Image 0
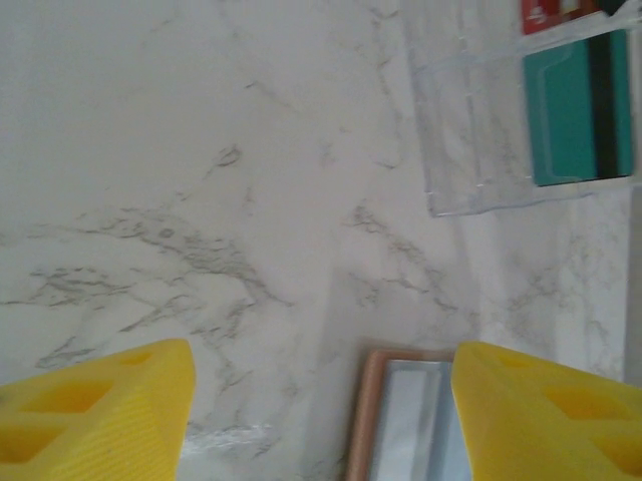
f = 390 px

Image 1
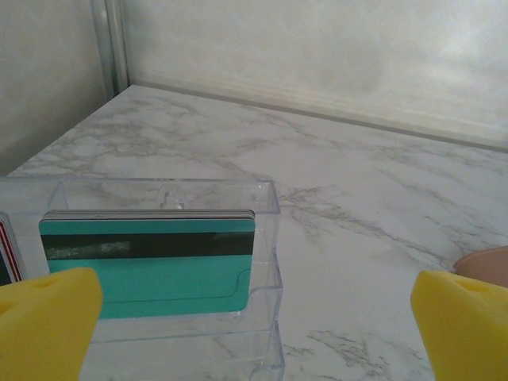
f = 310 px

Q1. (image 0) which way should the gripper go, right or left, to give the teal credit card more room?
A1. Left

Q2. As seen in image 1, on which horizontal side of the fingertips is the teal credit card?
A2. Left

